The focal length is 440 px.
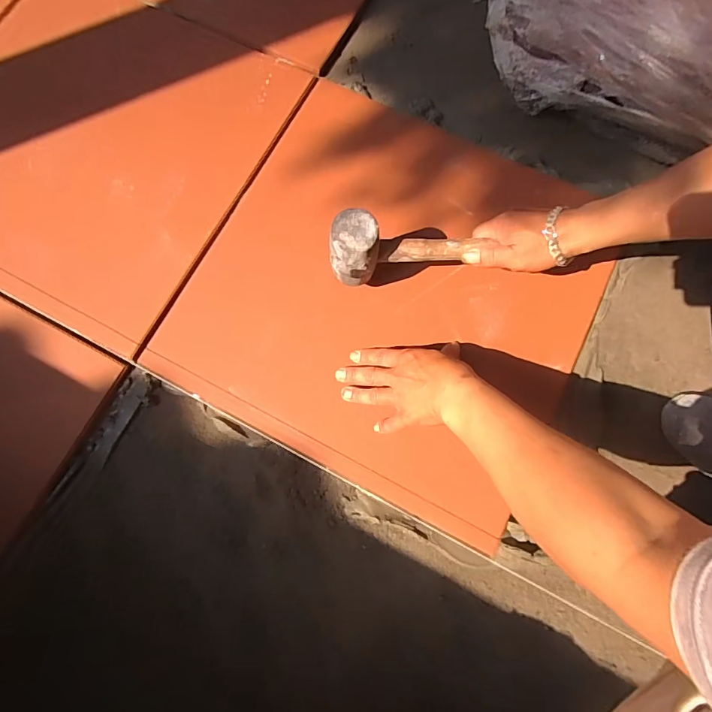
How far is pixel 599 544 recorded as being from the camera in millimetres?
264

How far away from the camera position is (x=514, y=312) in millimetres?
578

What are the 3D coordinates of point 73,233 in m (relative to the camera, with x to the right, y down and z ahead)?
(-0.396, -0.171, 0.612)

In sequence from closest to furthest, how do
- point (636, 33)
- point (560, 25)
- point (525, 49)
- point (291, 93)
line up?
1. point (636, 33)
2. point (560, 25)
3. point (525, 49)
4. point (291, 93)

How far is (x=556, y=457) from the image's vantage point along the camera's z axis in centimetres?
32.7

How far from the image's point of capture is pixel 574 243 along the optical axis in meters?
0.457

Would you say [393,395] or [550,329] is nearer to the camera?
[393,395]

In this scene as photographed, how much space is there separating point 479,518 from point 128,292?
21.31 inches

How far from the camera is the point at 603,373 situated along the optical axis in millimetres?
570

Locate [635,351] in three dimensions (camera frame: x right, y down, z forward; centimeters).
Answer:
(37.0, -0.5, 57.9)

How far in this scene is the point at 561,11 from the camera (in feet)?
1.652

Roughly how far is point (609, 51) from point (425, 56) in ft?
0.992

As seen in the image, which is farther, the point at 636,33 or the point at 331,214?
the point at 331,214

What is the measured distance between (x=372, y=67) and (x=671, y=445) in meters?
0.687

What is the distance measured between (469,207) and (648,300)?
27.5 centimetres

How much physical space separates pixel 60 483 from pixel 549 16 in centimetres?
81.6

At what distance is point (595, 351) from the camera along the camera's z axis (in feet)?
1.890

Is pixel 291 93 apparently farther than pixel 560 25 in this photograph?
Yes

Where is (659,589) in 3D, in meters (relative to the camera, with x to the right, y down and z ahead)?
(0.162, 0.125, 0.234)

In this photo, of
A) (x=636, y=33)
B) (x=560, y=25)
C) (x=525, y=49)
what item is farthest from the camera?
(x=525, y=49)

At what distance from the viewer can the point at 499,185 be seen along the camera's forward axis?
2.035ft

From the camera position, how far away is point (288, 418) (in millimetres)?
543

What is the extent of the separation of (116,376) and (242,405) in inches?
6.68
